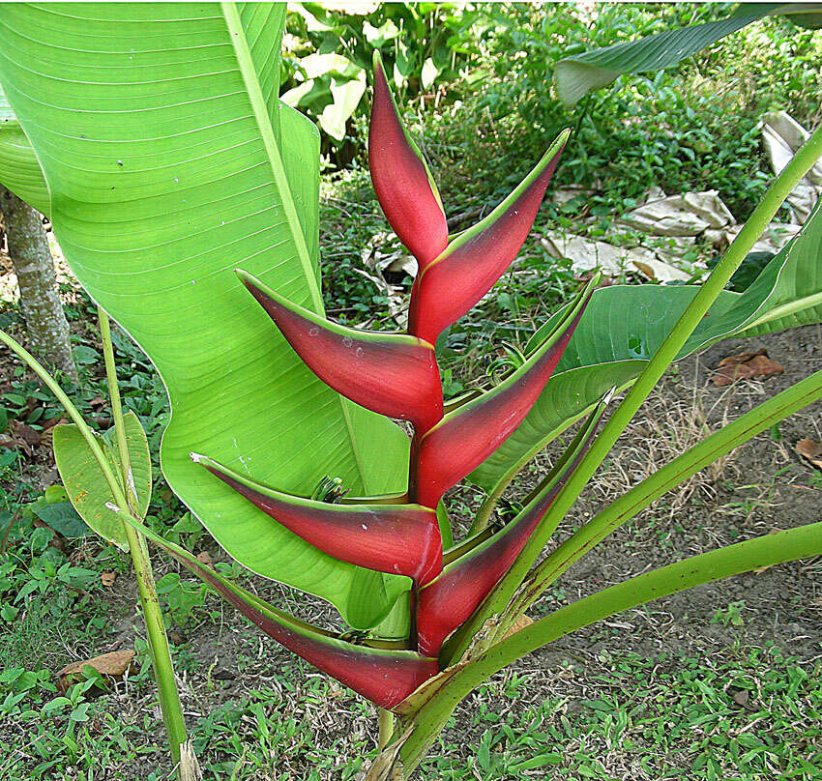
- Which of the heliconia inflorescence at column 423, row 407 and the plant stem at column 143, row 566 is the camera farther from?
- Seen from the camera, of the heliconia inflorescence at column 423, row 407 and the plant stem at column 143, row 566 the further one is the plant stem.
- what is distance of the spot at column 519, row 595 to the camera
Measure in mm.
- The z-distance from the camera to the spot at column 519, row 595 is 731 mm.
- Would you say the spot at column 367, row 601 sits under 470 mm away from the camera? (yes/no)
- no
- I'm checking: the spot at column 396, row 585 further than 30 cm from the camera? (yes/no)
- yes
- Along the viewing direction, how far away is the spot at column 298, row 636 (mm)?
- The spot at column 298, row 636 is at a depth of 729 mm.
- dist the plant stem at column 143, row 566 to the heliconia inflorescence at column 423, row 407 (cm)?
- The plant stem at column 143, row 566 and the heliconia inflorescence at column 423, row 407 are 27.4 cm apart.
